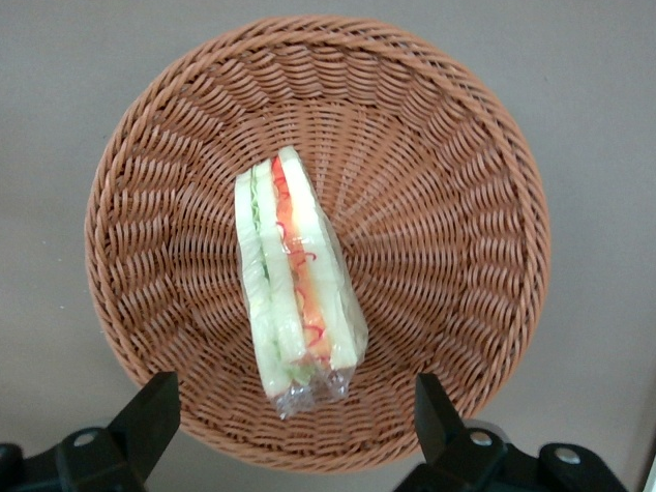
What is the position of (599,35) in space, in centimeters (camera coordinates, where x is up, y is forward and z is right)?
(14.5, 27.6, 18.7)

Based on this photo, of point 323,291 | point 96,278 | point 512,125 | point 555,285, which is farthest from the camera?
point 555,285

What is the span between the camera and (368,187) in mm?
279

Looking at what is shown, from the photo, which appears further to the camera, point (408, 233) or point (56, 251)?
point (56, 251)

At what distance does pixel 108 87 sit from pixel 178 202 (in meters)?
0.097

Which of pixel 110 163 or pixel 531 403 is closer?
pixel 110 163

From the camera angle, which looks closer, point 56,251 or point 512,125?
point 512,125

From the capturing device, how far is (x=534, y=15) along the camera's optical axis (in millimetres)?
275

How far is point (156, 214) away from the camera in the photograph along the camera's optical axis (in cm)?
28.4

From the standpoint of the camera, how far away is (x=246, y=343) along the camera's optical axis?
0.997 feet

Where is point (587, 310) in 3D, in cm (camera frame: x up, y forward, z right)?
(-5.0, 30.7, 20.1)

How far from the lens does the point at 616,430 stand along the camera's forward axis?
0.323 m

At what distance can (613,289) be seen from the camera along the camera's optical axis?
0.304 meters

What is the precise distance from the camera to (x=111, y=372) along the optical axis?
0.325m

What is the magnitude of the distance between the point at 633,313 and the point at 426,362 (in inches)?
6.56

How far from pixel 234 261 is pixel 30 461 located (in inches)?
7.64

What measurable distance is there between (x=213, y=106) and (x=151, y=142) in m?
0.045

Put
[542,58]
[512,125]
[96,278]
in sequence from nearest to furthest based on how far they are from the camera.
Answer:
[512,125] → [96,278] → [542,58]

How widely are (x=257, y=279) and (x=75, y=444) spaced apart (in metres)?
0.120

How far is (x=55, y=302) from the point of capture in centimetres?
31.7

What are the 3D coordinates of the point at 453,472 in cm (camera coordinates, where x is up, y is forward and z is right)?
(-5.0, 8.7, 2.8)

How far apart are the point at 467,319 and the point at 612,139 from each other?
0.166 m

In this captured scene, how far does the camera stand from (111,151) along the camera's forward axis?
24.4 cm
